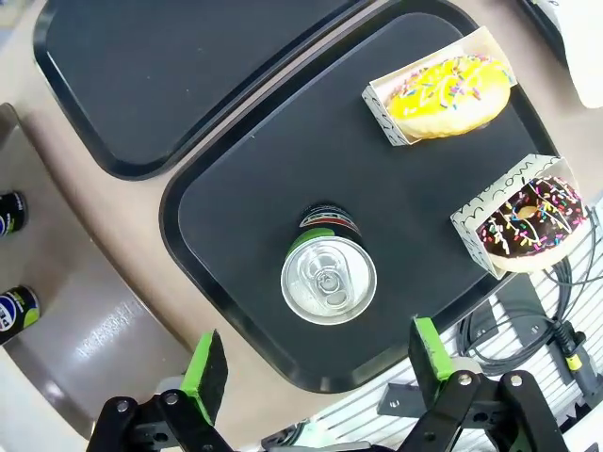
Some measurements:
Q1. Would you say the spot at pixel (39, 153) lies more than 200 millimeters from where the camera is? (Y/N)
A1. Y

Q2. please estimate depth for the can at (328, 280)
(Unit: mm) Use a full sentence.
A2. The distance from the camera to the can at (328, 280) is 184 millimeters.

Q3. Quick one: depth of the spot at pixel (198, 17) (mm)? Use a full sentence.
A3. Seen from the camera, the spot at pixel (198, 17) lies at a depth of 256 millimeters.

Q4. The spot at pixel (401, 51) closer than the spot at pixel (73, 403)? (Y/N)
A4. Y

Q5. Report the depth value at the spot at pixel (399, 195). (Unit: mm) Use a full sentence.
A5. From the viewpoint of this photo, the spot at pixel (399, 195) is 285 millimeters away.

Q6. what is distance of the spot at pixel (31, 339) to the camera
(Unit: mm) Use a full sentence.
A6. From the viewpoint of this photo, the spot at pixel (31, 339) is 350 millimeters away.

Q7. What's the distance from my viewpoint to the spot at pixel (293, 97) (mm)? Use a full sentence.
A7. The distance between the lens and the spot at pixel (293, 97) is 271 millimeters.

